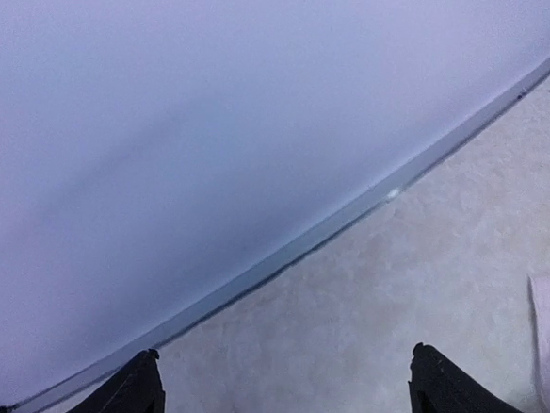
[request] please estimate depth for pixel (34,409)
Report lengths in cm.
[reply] I'd say 28 cm.
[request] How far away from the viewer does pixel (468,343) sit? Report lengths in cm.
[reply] The depth is 19 cm.
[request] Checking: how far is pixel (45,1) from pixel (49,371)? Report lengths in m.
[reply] 0.37 m
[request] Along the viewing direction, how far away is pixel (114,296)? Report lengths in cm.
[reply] Depth: 28 cm.
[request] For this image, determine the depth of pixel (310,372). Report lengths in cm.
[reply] 23 cm or so.
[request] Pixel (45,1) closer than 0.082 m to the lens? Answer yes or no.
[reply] no
